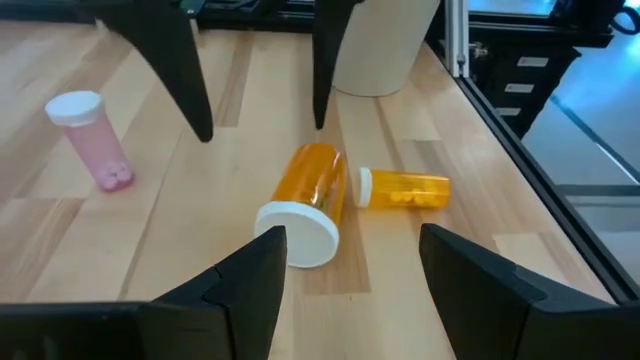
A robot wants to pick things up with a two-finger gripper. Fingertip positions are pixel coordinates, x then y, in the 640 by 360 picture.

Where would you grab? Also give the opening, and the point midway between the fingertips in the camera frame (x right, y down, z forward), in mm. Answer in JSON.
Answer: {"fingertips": [[344, 198], [454, 193]], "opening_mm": 80, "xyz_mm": [53, 9, 224]}

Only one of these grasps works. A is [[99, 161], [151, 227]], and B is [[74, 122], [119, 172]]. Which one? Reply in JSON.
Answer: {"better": "B", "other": "finger_hits_object"}

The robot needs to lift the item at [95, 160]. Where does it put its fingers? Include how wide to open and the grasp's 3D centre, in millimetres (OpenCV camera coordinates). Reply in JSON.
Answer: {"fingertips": [[49, 159], [137, 131]], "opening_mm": 49, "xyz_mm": [-141, -24, 199]}

